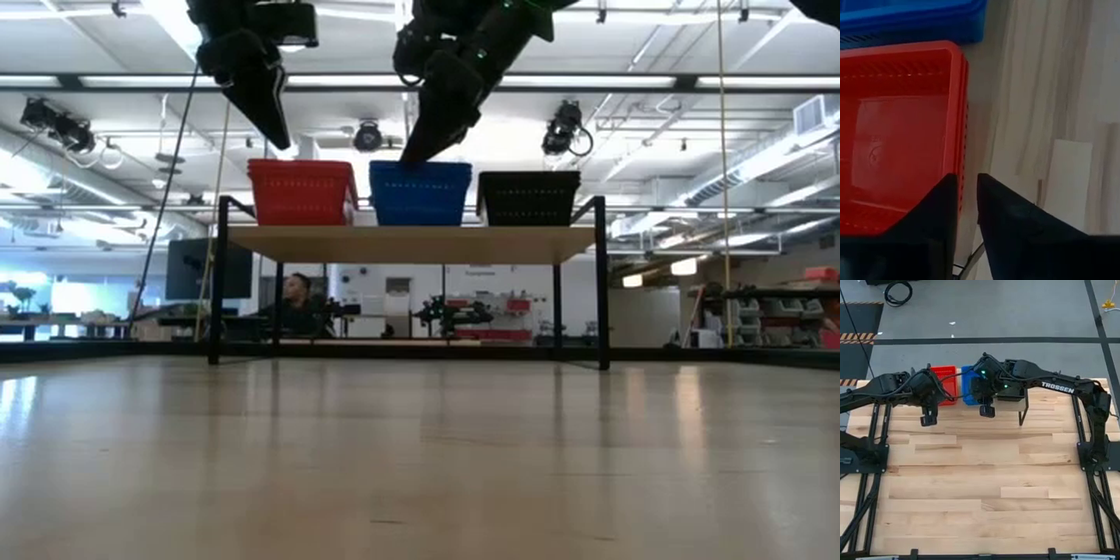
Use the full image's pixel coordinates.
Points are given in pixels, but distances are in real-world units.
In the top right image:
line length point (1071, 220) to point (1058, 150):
3 inches
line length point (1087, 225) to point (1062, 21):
10 inches
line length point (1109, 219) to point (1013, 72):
8 inches
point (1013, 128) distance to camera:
13 inches
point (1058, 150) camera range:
13 inches
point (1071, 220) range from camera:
12 inches
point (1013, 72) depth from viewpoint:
13 inches
